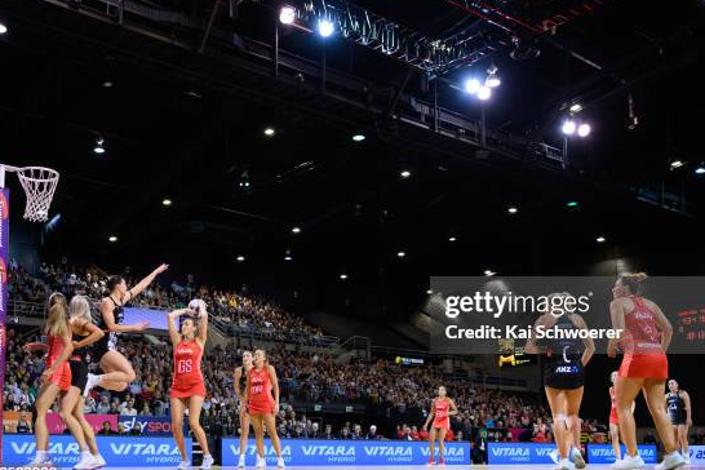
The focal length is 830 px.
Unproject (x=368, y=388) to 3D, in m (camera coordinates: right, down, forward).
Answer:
(0.70, 6.60, 35.81)

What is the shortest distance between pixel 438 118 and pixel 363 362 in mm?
20136

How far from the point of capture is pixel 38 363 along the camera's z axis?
81.8ft

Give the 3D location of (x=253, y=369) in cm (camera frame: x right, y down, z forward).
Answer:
(-178, 243, 1494)

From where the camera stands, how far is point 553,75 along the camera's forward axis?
84.0 ft

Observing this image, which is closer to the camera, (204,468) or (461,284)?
(204,468)

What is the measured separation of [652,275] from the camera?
41.1 m

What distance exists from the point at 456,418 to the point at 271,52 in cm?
1865

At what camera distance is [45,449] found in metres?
10.1

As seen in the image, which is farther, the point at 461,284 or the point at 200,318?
the point at 461,284

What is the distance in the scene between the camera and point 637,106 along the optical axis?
88.6 feet

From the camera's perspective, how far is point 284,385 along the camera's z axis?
31920 millimetres

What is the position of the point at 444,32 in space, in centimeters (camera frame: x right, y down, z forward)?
(244, -535, 2189)

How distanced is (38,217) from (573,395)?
868cm

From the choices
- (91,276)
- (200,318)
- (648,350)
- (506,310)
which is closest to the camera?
(648,350)

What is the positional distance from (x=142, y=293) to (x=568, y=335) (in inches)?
1069

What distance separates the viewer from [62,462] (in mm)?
18348

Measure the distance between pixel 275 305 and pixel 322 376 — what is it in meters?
11.5

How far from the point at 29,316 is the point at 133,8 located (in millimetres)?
17522

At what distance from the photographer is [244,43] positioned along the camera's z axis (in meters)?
19.9

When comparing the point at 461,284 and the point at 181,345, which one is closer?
the point at 181,345

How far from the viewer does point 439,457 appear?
25.6m

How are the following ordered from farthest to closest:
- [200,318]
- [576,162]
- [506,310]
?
[506,310] > [576,162] > [200,318]
